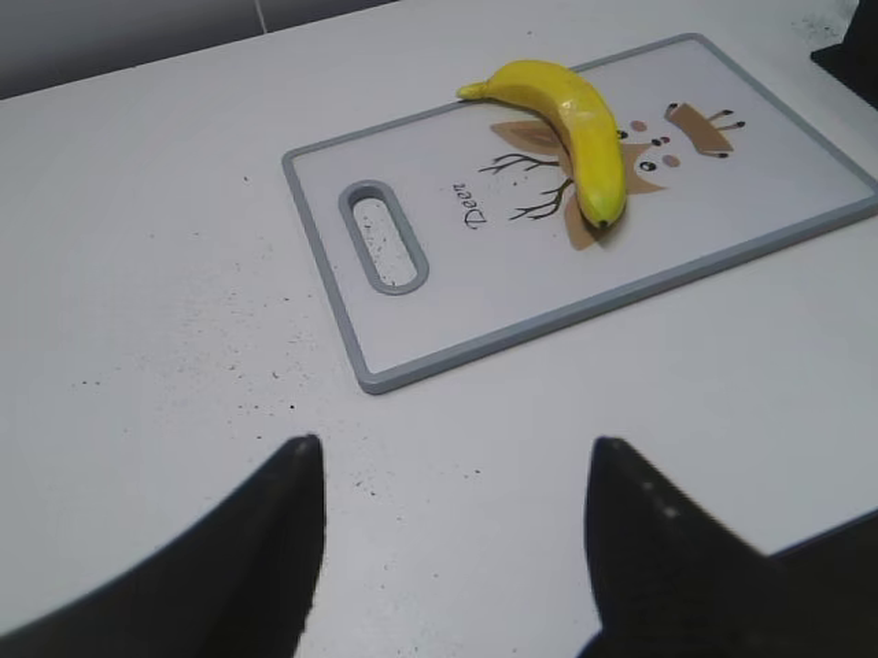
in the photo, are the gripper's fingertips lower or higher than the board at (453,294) Lower
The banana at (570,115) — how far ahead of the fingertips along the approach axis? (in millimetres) About 370 mm
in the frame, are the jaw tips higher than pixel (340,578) Yes
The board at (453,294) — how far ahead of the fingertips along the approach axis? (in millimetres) About 289 mm
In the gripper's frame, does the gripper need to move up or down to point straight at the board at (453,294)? Down
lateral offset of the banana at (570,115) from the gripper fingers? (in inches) 3.2 in to the right
